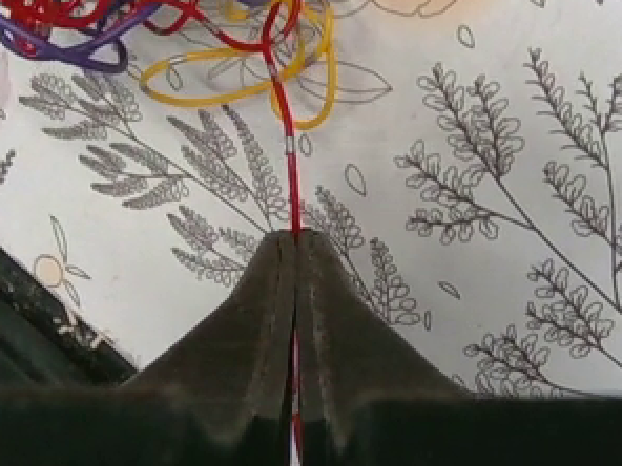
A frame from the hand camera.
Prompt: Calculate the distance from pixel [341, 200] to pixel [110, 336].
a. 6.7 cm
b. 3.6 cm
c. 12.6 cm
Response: a

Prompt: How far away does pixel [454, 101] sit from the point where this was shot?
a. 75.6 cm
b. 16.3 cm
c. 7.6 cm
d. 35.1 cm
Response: b

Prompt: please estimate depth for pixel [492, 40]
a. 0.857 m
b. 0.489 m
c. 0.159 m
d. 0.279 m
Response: c

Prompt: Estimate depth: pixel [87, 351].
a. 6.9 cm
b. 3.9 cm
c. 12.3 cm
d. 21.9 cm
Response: d

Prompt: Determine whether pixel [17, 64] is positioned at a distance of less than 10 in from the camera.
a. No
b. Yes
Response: b

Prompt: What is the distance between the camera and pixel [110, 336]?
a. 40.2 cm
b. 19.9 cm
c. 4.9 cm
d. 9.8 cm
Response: b

